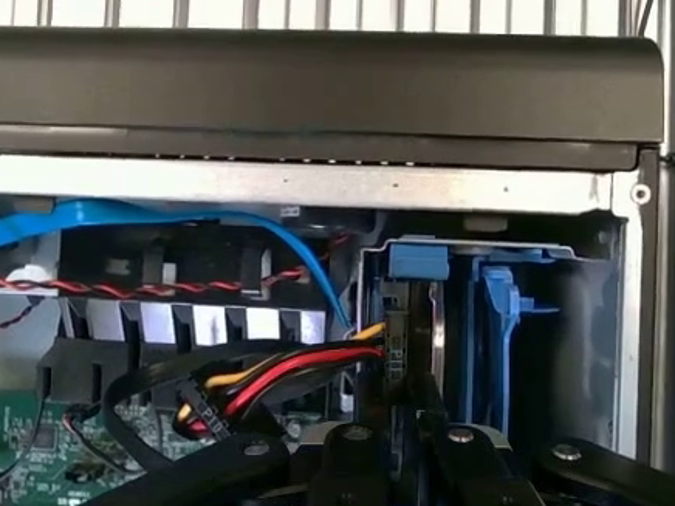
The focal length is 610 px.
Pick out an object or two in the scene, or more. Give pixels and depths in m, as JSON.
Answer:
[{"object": "disk", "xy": [414, 331], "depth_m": 0.175}]

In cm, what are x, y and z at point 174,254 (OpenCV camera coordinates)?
(-6.0, 0.0, 22.7)

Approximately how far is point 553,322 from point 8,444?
285 mm

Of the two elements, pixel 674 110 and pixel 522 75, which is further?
pixel 674 110

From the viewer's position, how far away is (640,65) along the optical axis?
150 mm

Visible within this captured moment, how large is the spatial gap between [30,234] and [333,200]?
0.303ft

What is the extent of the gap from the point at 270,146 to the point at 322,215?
3.3 centimetres

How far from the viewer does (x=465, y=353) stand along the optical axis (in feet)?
0.69

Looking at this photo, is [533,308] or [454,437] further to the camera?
[533,308]

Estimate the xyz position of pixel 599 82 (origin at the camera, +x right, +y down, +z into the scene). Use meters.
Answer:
(0.066, -0.043, 0.150)

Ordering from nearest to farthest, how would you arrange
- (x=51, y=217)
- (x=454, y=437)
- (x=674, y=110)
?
(x=454, y=437)
(x=51, y=217)
(x=674, y=110)

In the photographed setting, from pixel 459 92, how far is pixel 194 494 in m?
0.11

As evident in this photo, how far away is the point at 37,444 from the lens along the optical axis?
12.79 inches

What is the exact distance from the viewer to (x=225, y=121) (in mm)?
157

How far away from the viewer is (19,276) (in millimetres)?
238

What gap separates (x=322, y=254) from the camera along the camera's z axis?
0.22 meters

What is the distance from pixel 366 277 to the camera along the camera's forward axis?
0.600 feet

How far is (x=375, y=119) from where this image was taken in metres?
0.15
